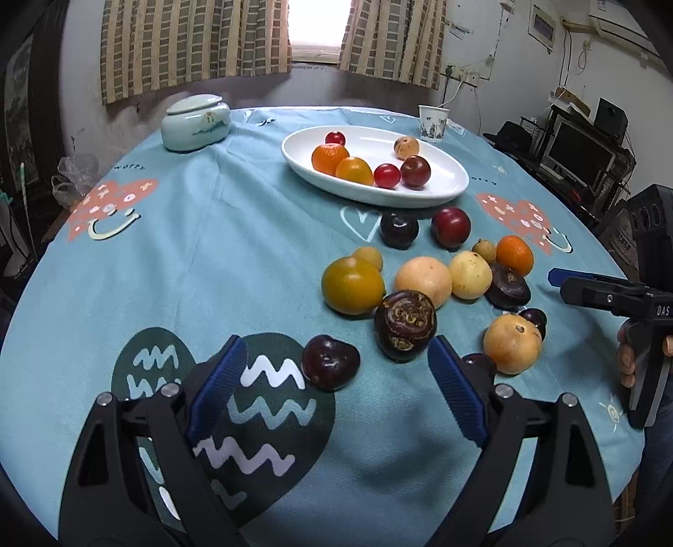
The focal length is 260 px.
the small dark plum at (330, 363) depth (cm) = 12.8
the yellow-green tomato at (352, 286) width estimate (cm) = 3.9
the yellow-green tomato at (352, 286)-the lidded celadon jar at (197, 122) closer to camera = yellow-green tomato
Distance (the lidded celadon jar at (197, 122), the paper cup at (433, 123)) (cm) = 47.2
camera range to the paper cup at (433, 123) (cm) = 47.6
